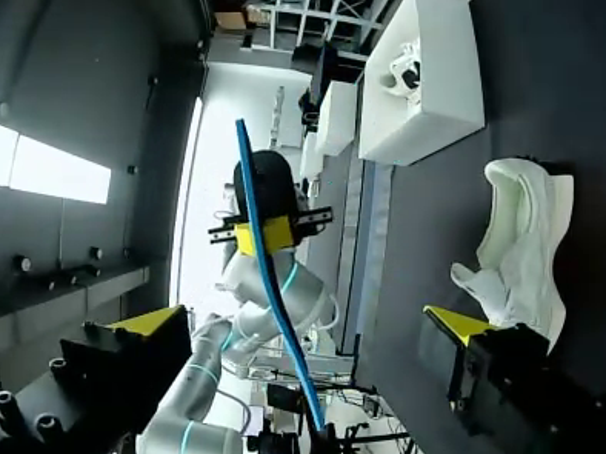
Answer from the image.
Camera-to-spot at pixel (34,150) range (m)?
1.28
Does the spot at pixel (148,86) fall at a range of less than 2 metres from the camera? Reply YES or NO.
NO.
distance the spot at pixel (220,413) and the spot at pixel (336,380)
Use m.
3.47
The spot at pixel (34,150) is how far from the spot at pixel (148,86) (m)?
3.62
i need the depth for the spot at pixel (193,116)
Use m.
4.61
